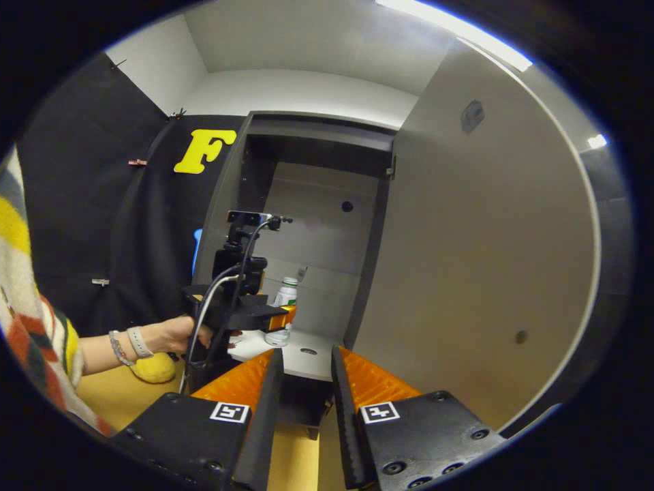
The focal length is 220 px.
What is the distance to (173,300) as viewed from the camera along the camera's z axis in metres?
0.686

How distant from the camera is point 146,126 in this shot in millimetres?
630

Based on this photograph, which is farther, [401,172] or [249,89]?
[249,89]

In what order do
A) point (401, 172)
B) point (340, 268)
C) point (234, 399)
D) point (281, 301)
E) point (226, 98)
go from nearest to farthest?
point (234, 399)
point (401, 172)
point (281, 301)
point (340, 268)
point (226, 98)

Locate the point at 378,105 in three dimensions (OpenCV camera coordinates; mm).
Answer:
(330, -952, 1040)

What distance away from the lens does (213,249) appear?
40.5 cm

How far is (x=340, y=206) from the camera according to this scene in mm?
654

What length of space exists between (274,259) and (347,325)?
12.31 inches

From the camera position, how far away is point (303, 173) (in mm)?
661

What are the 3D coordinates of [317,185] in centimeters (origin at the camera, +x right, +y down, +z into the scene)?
(-2.8, -21.4, 65.9)

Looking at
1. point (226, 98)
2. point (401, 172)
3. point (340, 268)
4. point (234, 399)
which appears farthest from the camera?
point (226, 98)

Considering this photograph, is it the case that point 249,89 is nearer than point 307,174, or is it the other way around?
point 307,174

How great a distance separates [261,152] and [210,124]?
59.2 centimetres

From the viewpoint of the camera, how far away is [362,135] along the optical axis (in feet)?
1.372

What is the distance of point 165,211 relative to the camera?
70.8 centimetres

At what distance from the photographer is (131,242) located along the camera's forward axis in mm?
656

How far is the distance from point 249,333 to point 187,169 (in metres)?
0.779

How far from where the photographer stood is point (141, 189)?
68.2 centimetres

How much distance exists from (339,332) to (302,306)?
14.6 centimetres

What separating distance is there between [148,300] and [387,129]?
1063mm

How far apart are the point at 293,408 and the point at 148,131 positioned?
4.588 ft

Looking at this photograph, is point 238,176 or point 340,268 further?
point 340,268

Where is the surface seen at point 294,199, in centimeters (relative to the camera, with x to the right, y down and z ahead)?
(-9.8, -16.1, 65.3)
